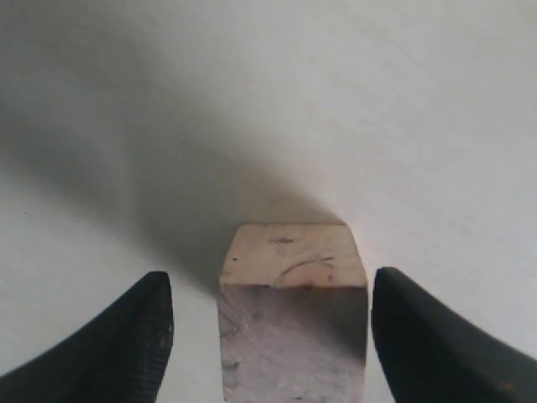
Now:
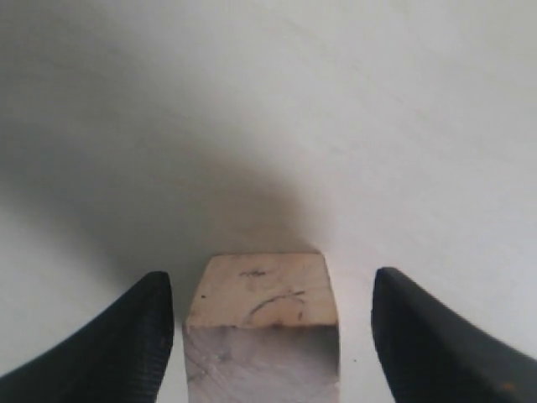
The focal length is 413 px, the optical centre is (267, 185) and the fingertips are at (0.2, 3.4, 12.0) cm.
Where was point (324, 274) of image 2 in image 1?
[350, 243]
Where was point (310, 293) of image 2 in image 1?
[338, 259]
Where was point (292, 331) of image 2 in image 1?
[321, 292]
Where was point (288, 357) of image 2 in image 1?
[317, 317]
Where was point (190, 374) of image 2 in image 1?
[222, 330]
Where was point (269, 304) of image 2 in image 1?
[299, 267]
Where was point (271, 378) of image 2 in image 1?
[300, 336]
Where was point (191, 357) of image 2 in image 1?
[225, 314]
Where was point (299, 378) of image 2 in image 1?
[328, 337]
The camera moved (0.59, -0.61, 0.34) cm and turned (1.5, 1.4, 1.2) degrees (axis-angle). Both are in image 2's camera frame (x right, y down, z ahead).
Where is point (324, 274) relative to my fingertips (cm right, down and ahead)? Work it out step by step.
Same point in image 1: (350, 243)
Lens distortion: small
Without the rotation = (350, 243) rotated by (-1.5, -1.4, -1.2) degrees = (341, 252)
Disparity in y = 252 − 274 = -22 px
Pixels from centre = 252 − 185 = 67 px
Depth = (focal length × move down − pixels from centre × move ahead) / disparity = (413 × (-0.61) − 67 × 0.34) / (-22) = (-251.93 − 22.78) / (-22) = -274.71 / (-22) = 12.5 cm
Right of the camera = (x − centre x) × depth / focal length = (324 − 267) × 12.5 / 413 = 1.7 cm
Down from the camera = (y − centre y) × depth / focal length = (274 − 185) × 12.5 / 413 = 2.7 cm
Offset = (right, down, depth) − fingertips = (1.7, 2.7, 12.5) − (0.2, 3.4, 12.0) = (1.5, -0.7, 0.5) cm
Between the fingers? maybe
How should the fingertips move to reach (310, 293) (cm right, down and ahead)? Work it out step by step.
Same point in image 1: (338, 259)
Lens distortion: small
Without the rotation = (338, 259) rotated by (-1.5, -1.4, -1.2) degrees = (330, 268)
Disparity in y = 268 − 293 = -25 px
Pixels from centre = 268 − 185 = 83 px
Depth = (focal length × move down − pixels from centre × move ahead) / disparity = (413 × (-0.61) − 83 × 0.34) / (-25) = (-251.93 − 28.22) / (-25) = -280.15 / (-25) = 11.2 cm
Right of the camera = (x − centre x) × depth / focal length = (310 − 267) × 11.2 / 413 = 1.2 cm
Down from the camera = (y − centre y) × depth / focal length = (293 − 185) × 11.2 / 413 = 2.9 cm
Offset = (right, down, depth) − fingertips = (1.2, 2.9, 11.2) − (0.2, 3.4, 12.0) = (1.0, -0.5, -0.8) cm
Between the fingers? yes
